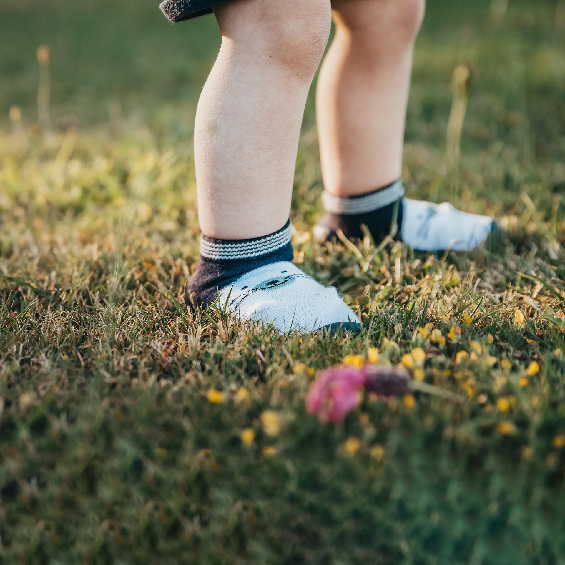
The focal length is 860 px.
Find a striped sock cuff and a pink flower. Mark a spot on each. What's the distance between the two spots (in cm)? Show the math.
Striped sock cuff: at (244, 246), depth ≈ 56.5 cm
Pink flower: at (349, 388), depth ≈ 45.6 cm
Gap across the image ≈ 10.1 cm
Depth gap = 56.5 − 45.6 = 10.9 cm
Distance = √(gap across the image² + depth gap²) = √(10.1² + 10.9²) = 14.9 cm
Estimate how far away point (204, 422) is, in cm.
46.8
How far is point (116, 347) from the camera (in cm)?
53.3
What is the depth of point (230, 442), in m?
0.464
